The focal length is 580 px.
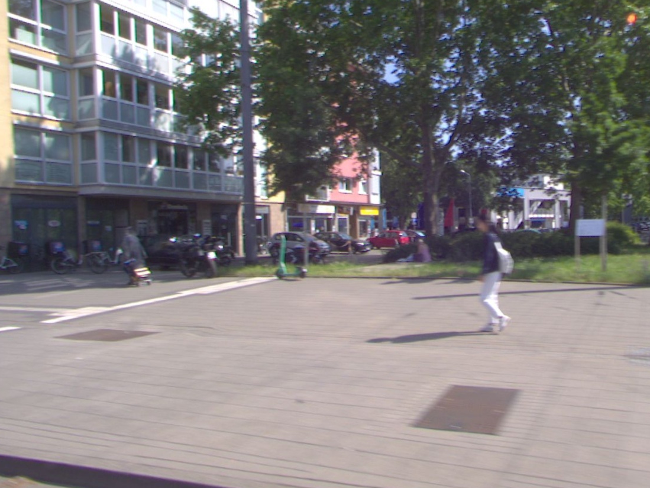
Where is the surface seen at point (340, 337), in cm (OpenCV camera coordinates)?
(24, 127, 832)

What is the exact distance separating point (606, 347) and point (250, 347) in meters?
4.55

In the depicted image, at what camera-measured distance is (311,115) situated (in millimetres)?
18833

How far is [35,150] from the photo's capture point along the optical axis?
26425mm

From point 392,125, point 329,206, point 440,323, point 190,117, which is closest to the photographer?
point 440,323

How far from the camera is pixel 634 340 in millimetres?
7015

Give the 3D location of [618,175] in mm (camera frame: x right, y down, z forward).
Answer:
(7502, -1698, 13887)

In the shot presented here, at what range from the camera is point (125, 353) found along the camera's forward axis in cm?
757

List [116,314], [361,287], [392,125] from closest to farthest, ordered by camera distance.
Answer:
1. [116,314]
2. [361,287]
3. [392,125]

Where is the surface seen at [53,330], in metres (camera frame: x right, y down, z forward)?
(-4.19, 1.30, 9.99)

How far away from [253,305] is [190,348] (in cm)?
397

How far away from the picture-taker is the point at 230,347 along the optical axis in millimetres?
7756

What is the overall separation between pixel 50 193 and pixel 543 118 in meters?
21.1

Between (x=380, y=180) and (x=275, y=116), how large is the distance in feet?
133

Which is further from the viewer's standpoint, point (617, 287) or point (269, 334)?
point (617, 287)

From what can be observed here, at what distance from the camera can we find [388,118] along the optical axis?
22.8 meters

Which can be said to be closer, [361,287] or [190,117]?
[361,287]

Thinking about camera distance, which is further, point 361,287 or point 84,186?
point 84,186

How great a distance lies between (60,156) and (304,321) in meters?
21.5

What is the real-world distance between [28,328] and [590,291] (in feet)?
33.5

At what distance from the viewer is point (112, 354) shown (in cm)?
762

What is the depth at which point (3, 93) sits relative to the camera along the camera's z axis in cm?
2510

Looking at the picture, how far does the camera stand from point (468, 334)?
26.1 ft
